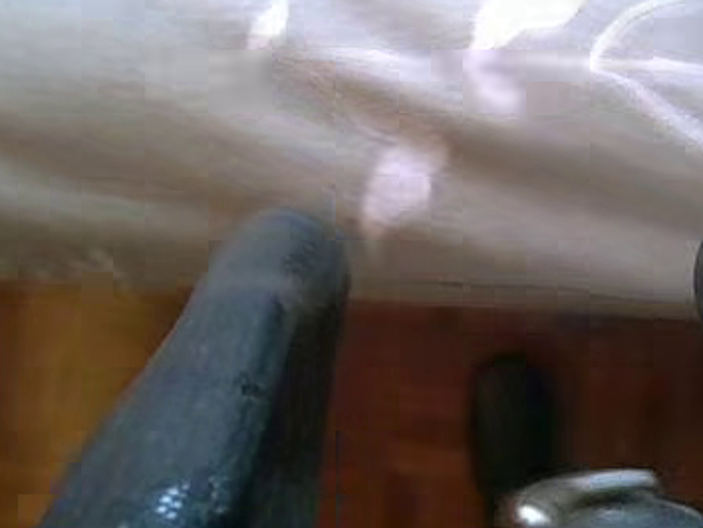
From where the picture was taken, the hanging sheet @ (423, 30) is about 22.0 centimeters away.
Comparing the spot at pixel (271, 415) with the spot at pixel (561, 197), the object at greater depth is the spot at pixel (561, 197).
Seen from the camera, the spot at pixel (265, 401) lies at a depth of 6.5 centimeters.
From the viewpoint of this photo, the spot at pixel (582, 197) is 22.9 centimeters away.
